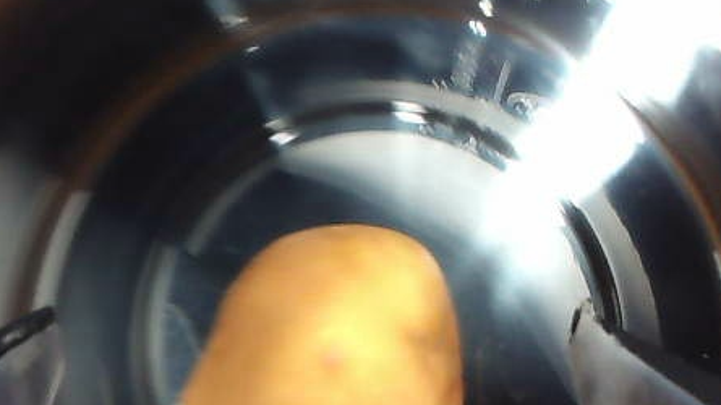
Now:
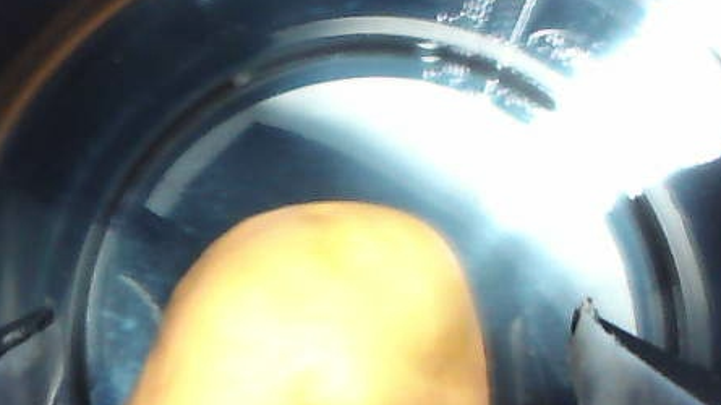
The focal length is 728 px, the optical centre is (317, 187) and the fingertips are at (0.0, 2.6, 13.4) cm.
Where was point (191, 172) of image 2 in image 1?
[232, 206]
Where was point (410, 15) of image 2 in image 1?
[410, 83]
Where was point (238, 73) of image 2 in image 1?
[277, 131]
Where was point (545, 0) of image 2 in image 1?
[517, 78]
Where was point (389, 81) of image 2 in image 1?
[392, 135]
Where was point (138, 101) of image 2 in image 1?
[195, 146]
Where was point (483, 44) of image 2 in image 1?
[468, 106]
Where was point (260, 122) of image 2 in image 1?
[287, 168]
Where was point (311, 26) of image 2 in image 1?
[332, 92]
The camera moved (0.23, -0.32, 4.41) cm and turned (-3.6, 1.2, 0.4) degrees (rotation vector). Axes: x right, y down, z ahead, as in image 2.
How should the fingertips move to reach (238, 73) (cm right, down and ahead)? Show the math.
Same point in image 1: (277, 131)
Lens distortion: small
Corrected for the turn = (277, 131) rotated by (3.6, -1.2, -0.4) degrees = (261, 85)
Disparity in x = 261 - 238 = 23 px
Pixels from centre = 261 - 317 = -56 px
Depth = (focal length * move right - pixels from centre * move ahead) / disparity = (728 * 0.23 - (-56) * 4.41) / 23 = (167.44 - (-246.96)) / 23 = 414.4 / 23 = 18.0 cm
Right of the camera = (x - centre x) * depth / focal length = (238 - 317) * 18.0 / 728 = -2.0 cm
Down from the camera = (y - centre y) * depth / focal length = (73 - 187) * 18.0 / 728 = -2.8 cm
From the fingertips = (right, down, depth) - fingertips = (-2.0, -2.8, 18.0) - (0.0, 2.6, 13.4) = (-2.0, -5.4, 4.6) cm
Between the fingers? no
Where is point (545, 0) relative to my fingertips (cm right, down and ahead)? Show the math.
Same point in image 1: (517, 78)
Lens distortion: small
Corrected for the turn = (517, 78) rotated by (3.6, -1.2, -0.4) degrees = (502, 30)
Disparity in x = 502 - 545 = -43 px
Pixels from centre = 502 - 317 = 185 px
Depth = (focal length * move right - pixels from centre * move ahead) / disparity = (728 * 0.23 - 185 * 4.41) / (-43) = (167.44 - 815.85) / (-43) = -648.41 / (-43) = 15.1 cm
Right of the camera = (x - centre x) * depth / focal length = (545 - 317) * 15.1 / 728 = 4.7 cm
Down from the camera = (y - centre y) * depth / focal length = (0 - 187) * 15.1 / 728 = -3.9 cm
From the fingertips = (right, down, depth) - fingertips = (4.7, -3.9, 15.1) - (0.0, 2.6, 13.4) = (4.7, -6.5, 1.7) cm
Between the fingers? no
